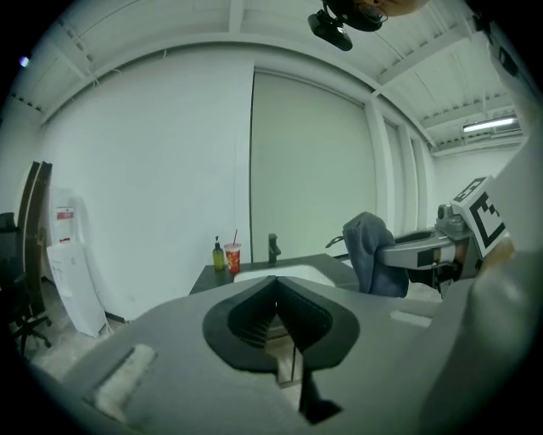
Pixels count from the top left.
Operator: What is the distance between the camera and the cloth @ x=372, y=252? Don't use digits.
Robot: thirteen centimetres
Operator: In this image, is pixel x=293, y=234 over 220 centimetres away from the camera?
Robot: nope
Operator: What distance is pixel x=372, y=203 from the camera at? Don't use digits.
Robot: one hundred twenty-nine centimetres
